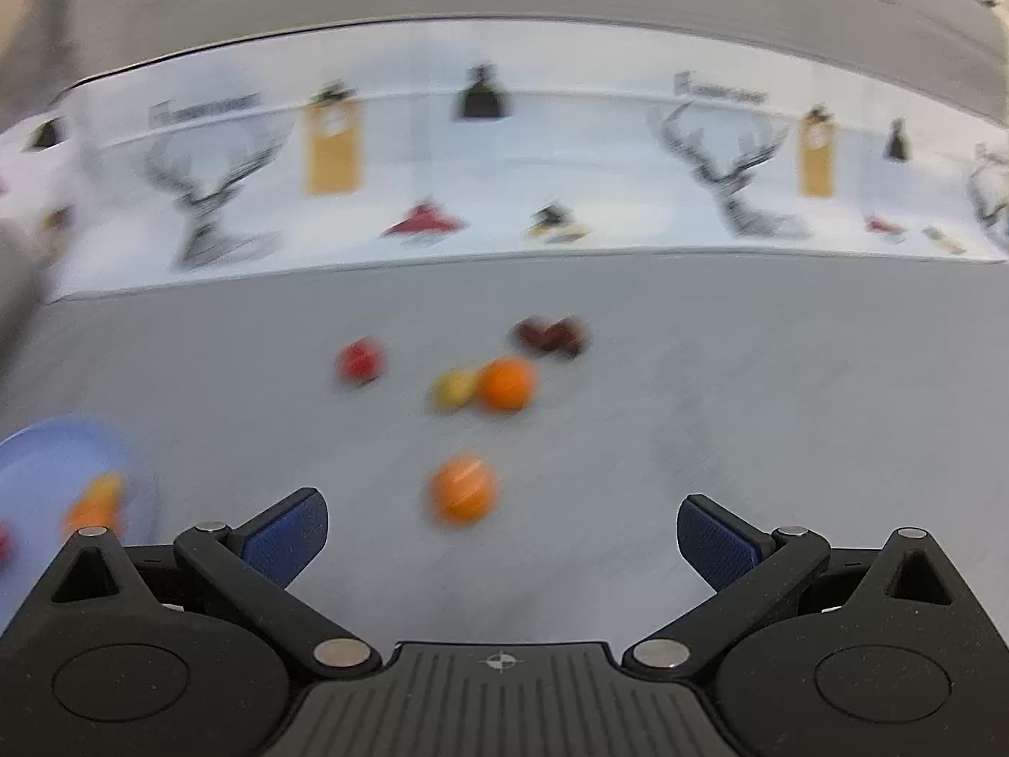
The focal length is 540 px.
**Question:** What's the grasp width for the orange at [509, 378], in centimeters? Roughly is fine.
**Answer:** 4

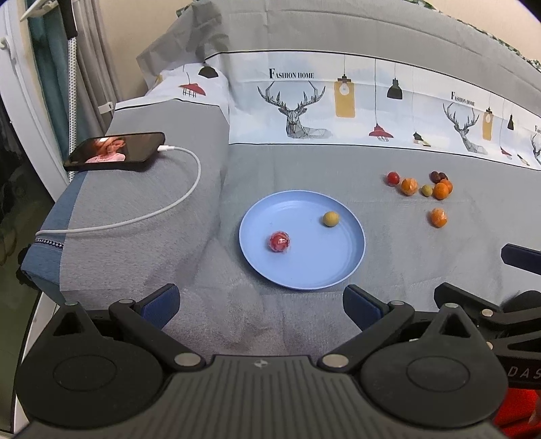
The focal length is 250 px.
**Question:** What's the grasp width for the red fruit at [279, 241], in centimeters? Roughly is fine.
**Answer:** 3

